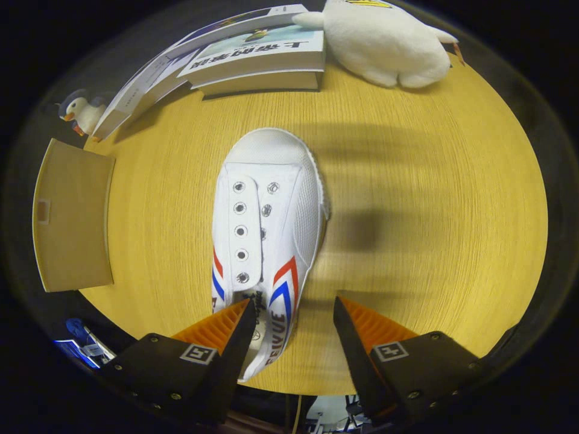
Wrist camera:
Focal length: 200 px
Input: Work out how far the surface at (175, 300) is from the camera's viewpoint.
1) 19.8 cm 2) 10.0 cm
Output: 1
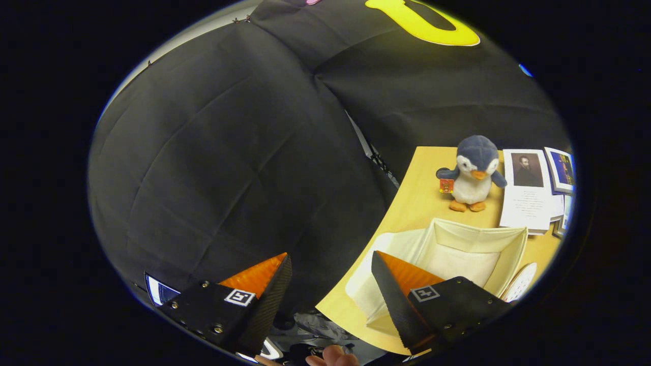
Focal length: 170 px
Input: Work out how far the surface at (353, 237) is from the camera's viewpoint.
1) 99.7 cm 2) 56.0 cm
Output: 1
